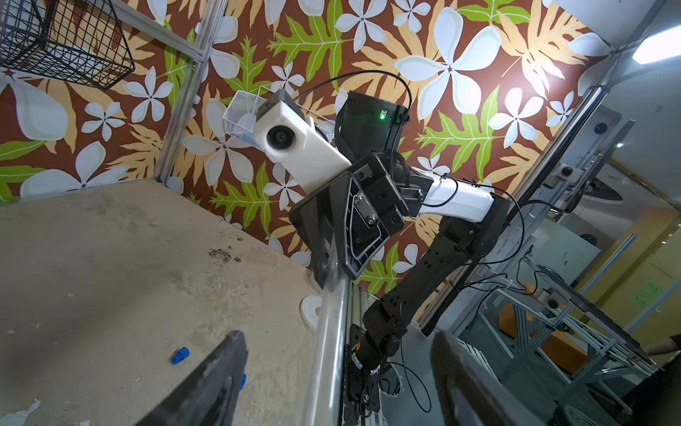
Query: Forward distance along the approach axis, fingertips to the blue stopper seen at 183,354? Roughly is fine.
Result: 18 cm
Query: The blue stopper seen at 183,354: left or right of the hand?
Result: left
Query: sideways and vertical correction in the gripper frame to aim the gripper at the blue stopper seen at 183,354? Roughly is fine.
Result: left 25 cm, then down 27 cm
